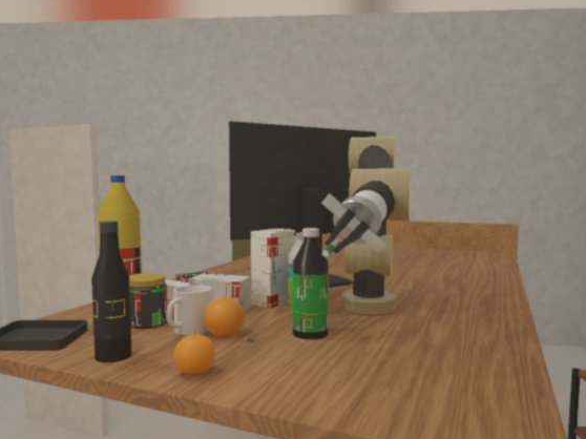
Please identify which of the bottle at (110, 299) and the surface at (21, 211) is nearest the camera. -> bottle at (110, 299)
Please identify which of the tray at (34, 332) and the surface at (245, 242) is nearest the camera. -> tray at (34, 332)
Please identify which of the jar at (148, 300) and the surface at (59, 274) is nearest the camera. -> jar at (148, 300)
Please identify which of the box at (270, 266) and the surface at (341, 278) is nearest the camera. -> box at (270, 266)
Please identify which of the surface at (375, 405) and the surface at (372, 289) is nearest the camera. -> surface at (375, 405)
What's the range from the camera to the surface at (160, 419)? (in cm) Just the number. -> 248.2
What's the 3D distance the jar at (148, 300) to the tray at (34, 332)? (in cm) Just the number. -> 22.7
